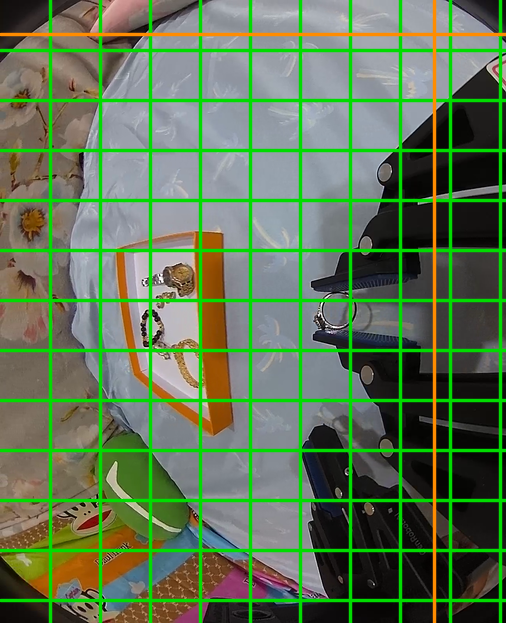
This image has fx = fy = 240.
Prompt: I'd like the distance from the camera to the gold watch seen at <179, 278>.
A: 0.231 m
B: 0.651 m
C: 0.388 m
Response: A

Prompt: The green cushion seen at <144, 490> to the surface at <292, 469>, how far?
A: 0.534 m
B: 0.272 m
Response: A

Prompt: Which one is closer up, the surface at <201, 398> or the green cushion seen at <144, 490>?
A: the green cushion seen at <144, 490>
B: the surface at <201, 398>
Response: B

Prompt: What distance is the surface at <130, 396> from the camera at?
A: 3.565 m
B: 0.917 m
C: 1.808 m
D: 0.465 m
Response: D

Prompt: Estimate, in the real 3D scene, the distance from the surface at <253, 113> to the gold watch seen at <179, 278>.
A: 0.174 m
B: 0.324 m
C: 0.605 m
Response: A

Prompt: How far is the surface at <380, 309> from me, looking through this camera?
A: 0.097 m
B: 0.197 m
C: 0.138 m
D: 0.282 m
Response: C

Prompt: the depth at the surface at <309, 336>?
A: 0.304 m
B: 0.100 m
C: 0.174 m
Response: C

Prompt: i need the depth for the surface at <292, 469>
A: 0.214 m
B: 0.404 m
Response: A

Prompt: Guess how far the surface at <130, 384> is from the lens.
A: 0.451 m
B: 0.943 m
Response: A

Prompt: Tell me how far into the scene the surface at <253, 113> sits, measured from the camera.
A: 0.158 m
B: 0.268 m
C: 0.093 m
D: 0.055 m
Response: A

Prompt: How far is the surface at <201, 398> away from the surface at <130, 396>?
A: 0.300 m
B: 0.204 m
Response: A

